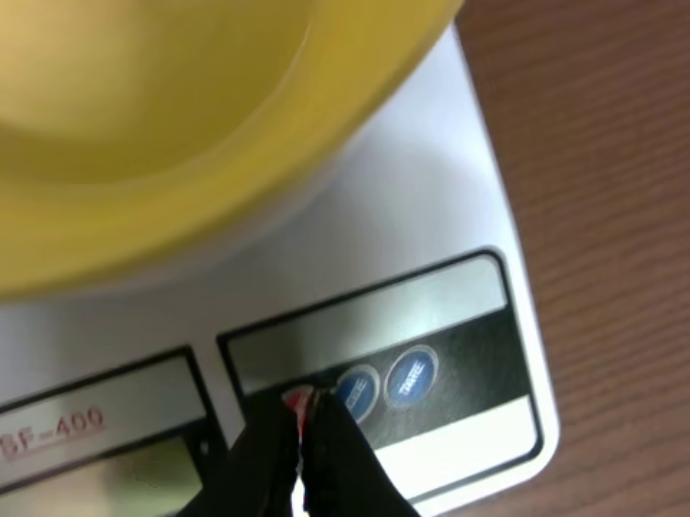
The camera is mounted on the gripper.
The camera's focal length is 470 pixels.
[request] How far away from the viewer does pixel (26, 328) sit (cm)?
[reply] 9.2 centimetres
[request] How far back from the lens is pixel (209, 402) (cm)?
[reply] 10.2 centimetres
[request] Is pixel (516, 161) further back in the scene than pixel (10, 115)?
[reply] yes
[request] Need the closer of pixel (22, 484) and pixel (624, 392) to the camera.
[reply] pixel (22, 484)
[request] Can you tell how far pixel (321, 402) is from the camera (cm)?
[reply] 8.8 centimetres
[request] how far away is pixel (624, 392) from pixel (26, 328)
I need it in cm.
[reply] 15.8 centimetres
